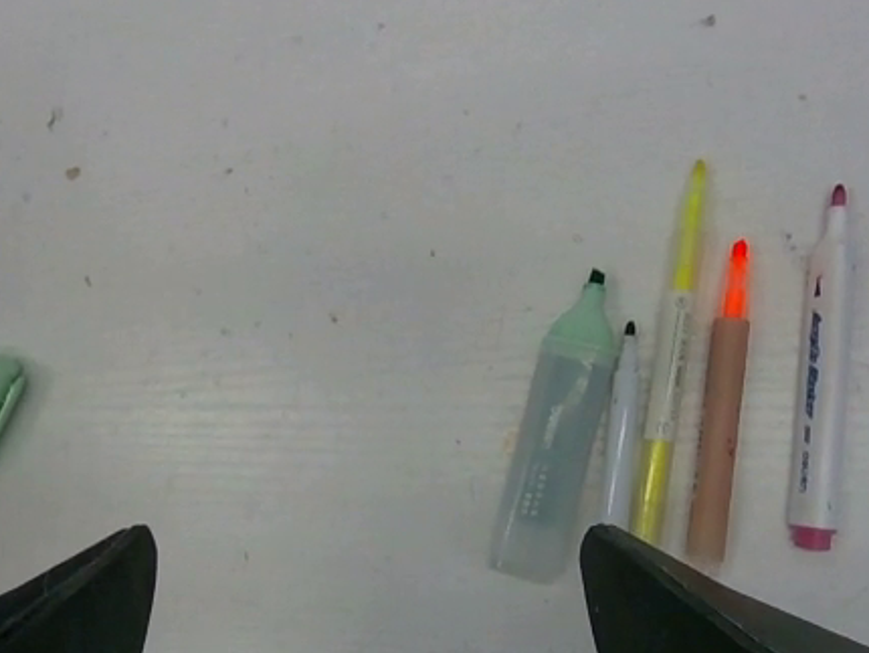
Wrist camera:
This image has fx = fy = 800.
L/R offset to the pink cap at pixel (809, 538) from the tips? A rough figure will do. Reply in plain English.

Something like 5 inches to the right.

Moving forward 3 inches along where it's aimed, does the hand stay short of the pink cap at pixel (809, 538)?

No

